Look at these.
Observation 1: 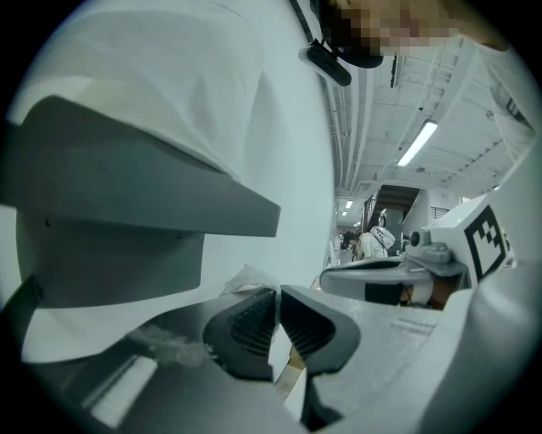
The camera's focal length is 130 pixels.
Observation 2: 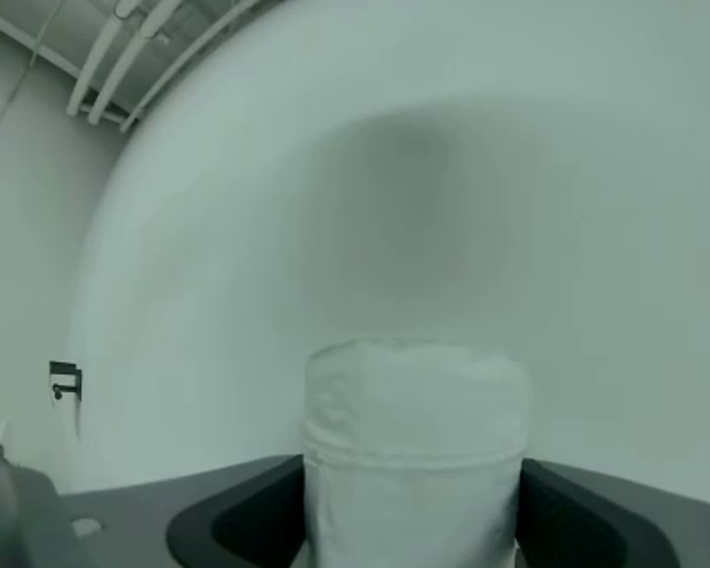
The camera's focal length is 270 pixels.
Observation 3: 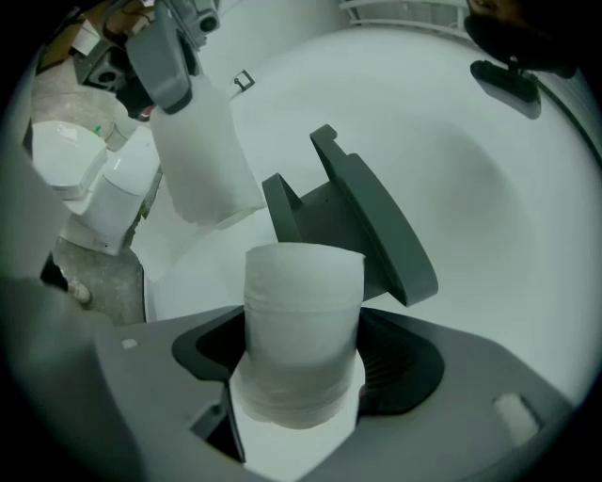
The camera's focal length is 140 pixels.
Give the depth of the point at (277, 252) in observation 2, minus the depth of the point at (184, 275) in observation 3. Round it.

-5 cm

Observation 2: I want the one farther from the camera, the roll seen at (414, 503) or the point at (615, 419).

The point at (615, 419)

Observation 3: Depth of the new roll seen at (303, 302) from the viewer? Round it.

6 cm

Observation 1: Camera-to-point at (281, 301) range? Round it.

10 cm

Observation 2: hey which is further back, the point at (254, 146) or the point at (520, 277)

The point at (254, 146)

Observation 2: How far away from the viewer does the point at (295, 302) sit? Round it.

22 cm

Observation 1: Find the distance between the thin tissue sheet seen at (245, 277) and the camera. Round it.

11 cm

